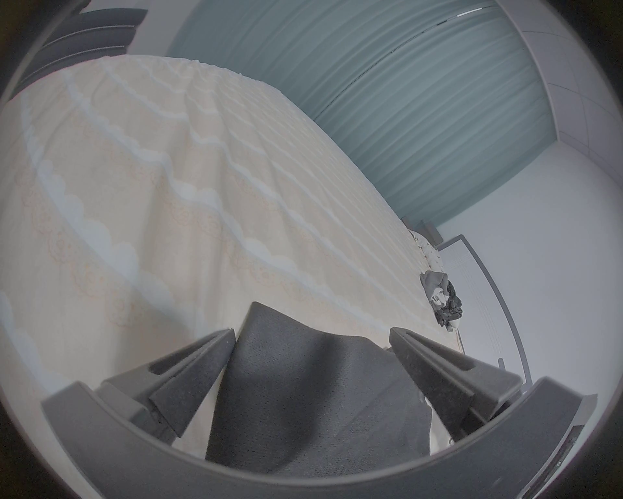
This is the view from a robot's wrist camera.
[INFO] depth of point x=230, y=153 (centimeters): 17.0
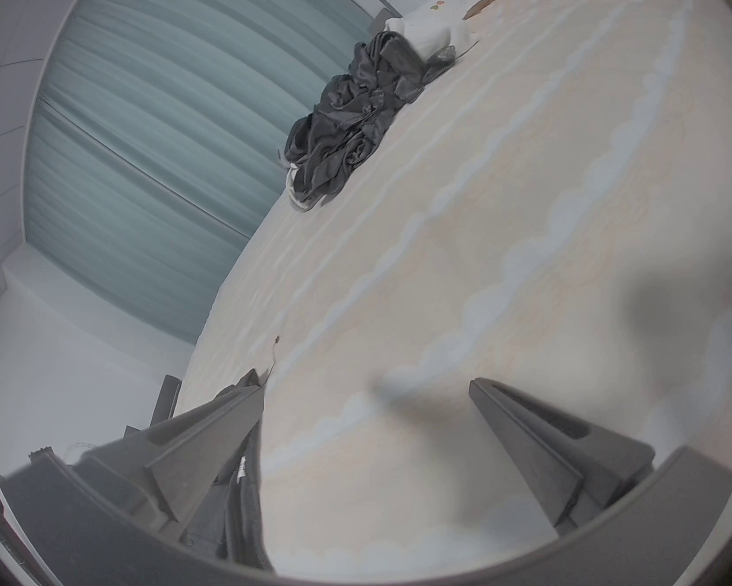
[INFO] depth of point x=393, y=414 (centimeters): 10.1
